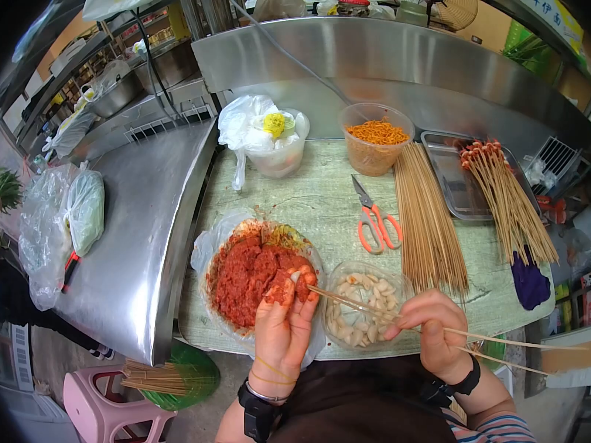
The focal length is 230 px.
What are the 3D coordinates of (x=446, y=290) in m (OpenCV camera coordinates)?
(0.305, 0.136, 0.371)

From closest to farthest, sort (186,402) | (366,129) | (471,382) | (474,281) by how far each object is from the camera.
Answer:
(471,382) < (474,281) < (366,129) < (186,402)

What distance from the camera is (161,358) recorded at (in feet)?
0.940

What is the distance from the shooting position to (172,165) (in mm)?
468

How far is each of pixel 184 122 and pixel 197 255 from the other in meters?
0.400

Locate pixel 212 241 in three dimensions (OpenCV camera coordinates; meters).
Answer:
(-0.169, 0.040, 0.441)

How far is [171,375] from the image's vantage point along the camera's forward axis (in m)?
0.558

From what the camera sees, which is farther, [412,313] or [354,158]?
[354,158]

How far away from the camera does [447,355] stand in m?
0.164

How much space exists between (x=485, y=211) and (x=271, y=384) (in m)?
0.677

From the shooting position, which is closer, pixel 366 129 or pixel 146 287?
pixel 146 287

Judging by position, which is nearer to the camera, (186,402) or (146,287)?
(146,287)

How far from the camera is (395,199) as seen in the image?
49.1 centimetres

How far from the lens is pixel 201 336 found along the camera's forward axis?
1.274 feet

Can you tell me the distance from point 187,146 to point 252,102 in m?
0.190

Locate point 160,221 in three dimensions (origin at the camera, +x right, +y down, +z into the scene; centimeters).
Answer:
(-26.7, -0.4, 39.3)

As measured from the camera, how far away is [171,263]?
379 mm

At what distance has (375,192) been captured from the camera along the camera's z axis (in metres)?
0.503

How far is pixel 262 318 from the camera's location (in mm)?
269

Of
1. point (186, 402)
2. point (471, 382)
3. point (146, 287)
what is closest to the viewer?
point (471, 382)

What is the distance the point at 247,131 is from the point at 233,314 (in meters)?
0.359

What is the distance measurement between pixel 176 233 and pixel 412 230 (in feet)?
1.576

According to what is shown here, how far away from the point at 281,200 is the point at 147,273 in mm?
331
